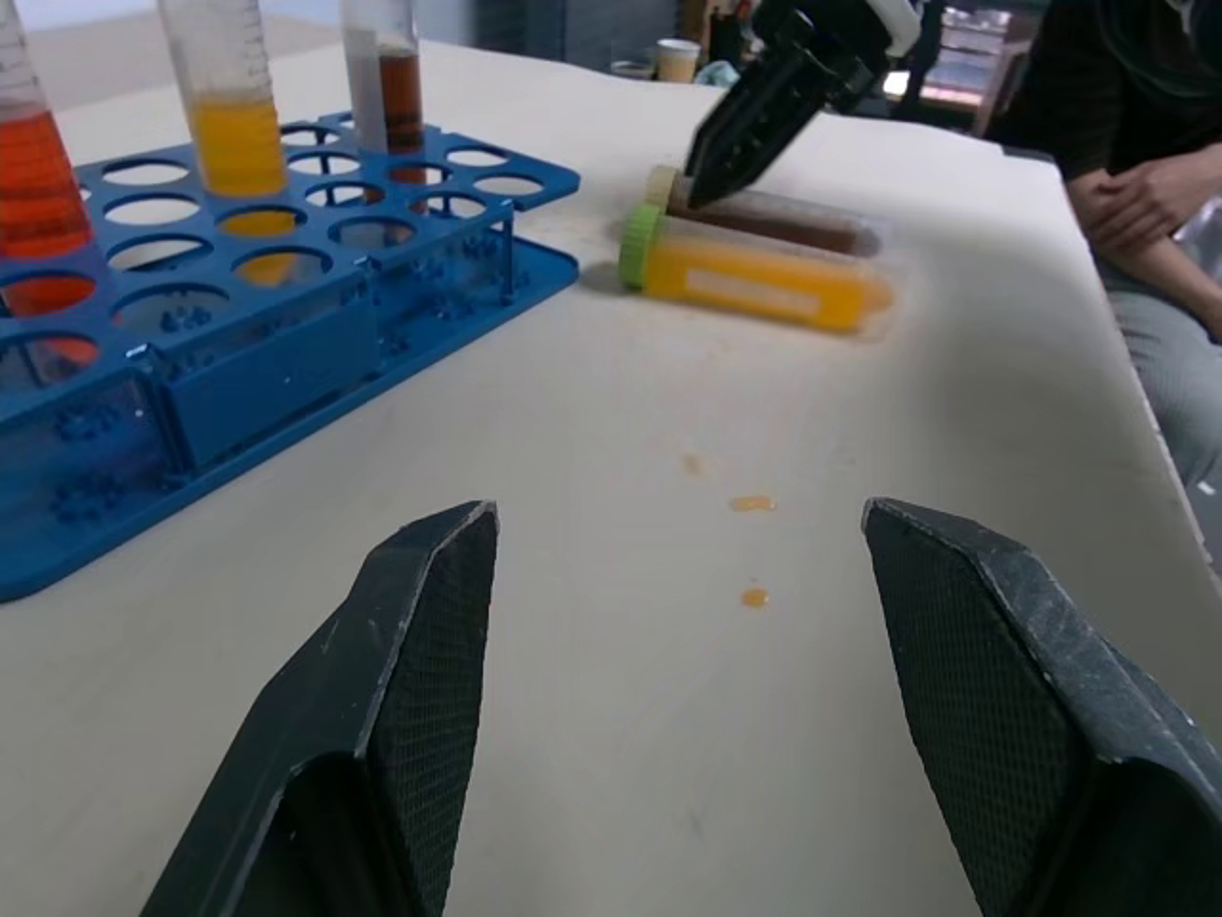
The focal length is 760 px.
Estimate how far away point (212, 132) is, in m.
0.249
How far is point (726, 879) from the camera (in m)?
0.133
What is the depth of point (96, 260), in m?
0.214
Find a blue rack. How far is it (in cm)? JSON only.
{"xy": [214, 344], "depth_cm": 19.4}
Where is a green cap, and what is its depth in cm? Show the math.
Location: (642, 228)
Edges: (626, 282), (648, 206)
Apparent size = sqrt((648 - 626)^2 + (282 - 206)^2) = 79 px
Real size ≈ 3.3 cm
Depth = focal length * real size / apparent size = 760 * 3.3 / 79 = 31.7 cm
